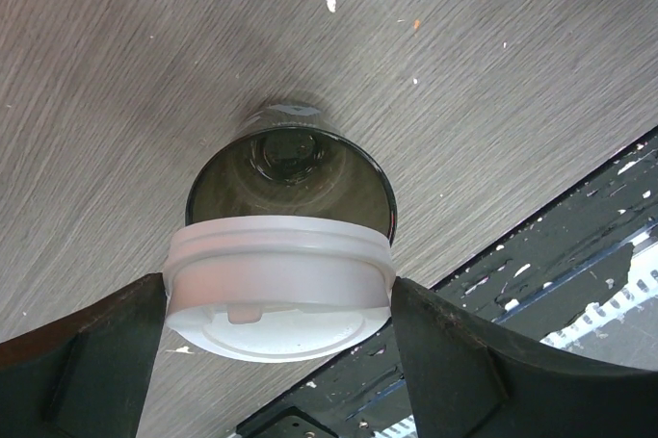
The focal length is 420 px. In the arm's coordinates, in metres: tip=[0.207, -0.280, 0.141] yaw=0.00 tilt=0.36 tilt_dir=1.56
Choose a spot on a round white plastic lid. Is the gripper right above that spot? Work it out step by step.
Round white plastic lid: pixel (279, 281)
Spot straight below the gripper: (277, 281)
Gap right in the image ≈ 0.001 m
Gap up in the image ≈ 0.022 m
Image right, in the arm's axes = (cos(yaw), sin(yaw)) = (cos(0.00), sin(0.00)) = (1.000, 0.000)
Image up, in the arm's axes = (-sin(yaw), cos(yaw)) = (0.000, 1.000)
Move = gap right × image right + gap up × image up = 0.001 × (1.000, 0.000) + 0.022 × (0.000, 1.000) = (0.001, 0.022) m
New position = tip + move = (0.207, -0.280) + (0.001, 0.022) = (0.208, -0.258) m
Length of the move = √(0.001² + 0.022²) = 0.022 m
Lined up (within 0.02 m)? 0.022 ≥ 0.02, so no
